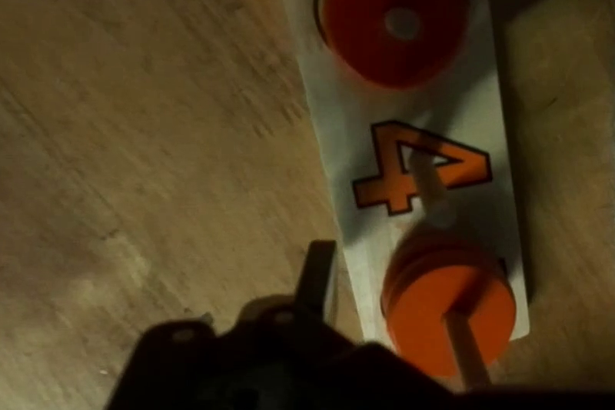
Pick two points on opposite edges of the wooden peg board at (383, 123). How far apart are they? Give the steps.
Actual size ≈ 5.2 cm
Endpoints: (316, 132), (501, 108)
Size in pixels = √((501 - 316)² + (132 - 108)²) = 187 px
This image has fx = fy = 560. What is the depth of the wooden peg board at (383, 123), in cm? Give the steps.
Distance = focal length · actual size / size in pixels = 560 · 5.2 / 187 = 15.6 cm
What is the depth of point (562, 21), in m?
0.16
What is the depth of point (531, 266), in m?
0.19
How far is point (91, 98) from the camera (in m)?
0.16
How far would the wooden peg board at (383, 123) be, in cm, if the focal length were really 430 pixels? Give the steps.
Distance = focal length · actual size / size in pixels = 430 · 5.2 / 187 = 12.0 cm
